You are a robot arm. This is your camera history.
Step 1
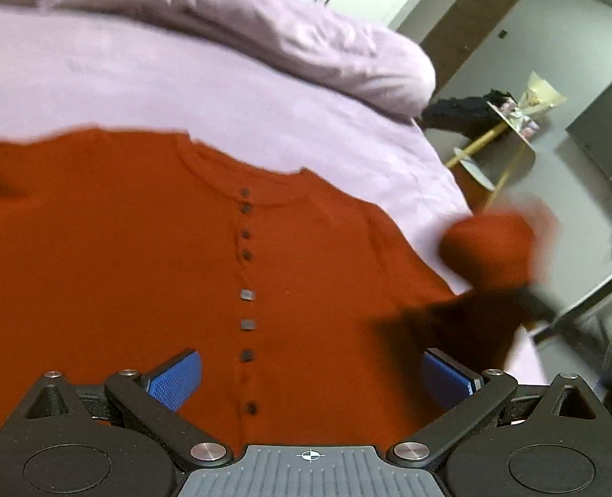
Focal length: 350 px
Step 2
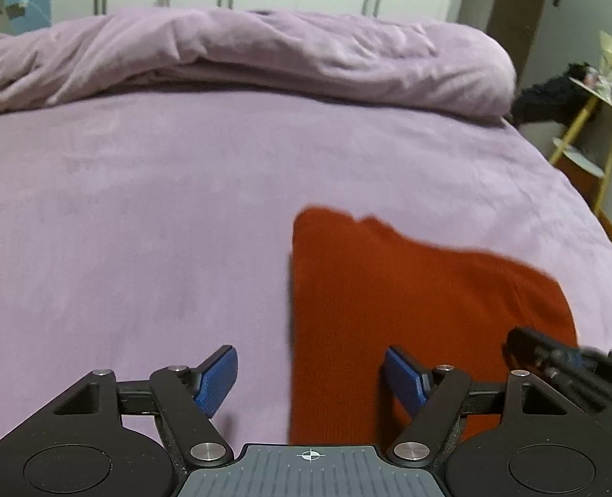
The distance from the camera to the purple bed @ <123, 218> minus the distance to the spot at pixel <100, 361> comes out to 112 mm.
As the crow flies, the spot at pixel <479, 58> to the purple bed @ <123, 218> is 748 mm.
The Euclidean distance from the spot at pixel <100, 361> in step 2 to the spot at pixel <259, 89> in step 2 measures 589 mm.
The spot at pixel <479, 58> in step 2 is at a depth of 609 mm.
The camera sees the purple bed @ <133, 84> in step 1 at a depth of 427 mm.
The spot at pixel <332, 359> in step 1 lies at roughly 293 mm from the camera.
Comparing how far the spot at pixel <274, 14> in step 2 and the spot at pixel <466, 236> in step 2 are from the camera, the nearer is the spot at pixel <466, 236> in step 2.
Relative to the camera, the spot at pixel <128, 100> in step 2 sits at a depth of 565 mm.
